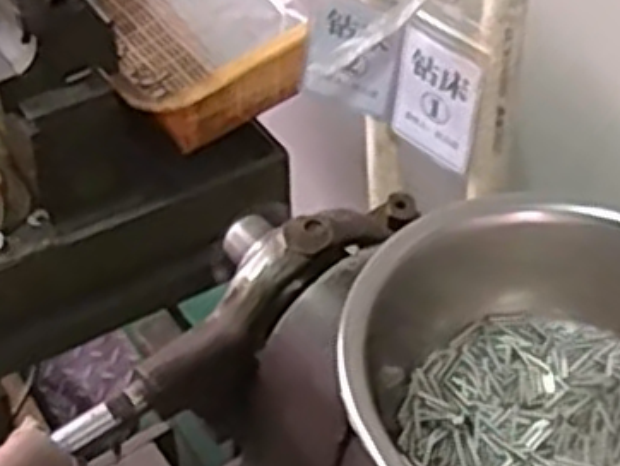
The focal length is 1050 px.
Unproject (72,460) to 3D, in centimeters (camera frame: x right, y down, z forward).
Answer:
(-11.4, 10.9, 49.9)

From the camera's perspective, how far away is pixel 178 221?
3.091 ft

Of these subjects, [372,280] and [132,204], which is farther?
[132,204]

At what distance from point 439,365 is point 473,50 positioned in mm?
226

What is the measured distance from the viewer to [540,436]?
1.468 ft

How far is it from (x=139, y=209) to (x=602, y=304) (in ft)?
1.78

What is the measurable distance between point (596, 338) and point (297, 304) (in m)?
0.14

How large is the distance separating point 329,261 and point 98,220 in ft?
1.45

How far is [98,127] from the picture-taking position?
2.884 feet

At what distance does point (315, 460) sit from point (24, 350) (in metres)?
0.49

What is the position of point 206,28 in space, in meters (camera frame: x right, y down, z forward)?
(-0.112, -0.221, 1.117)

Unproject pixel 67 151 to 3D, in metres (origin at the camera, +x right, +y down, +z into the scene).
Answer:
(-0.206, -0.069, 0.873)

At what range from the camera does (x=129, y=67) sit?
1063mm

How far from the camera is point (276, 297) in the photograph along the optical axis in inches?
20.82

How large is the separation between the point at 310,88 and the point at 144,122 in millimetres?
229

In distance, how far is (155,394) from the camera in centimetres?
52.4

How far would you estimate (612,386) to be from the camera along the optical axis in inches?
18.50

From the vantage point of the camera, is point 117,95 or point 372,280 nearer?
point 372,280

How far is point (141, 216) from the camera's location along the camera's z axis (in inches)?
36.30

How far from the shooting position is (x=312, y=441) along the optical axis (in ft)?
1.70
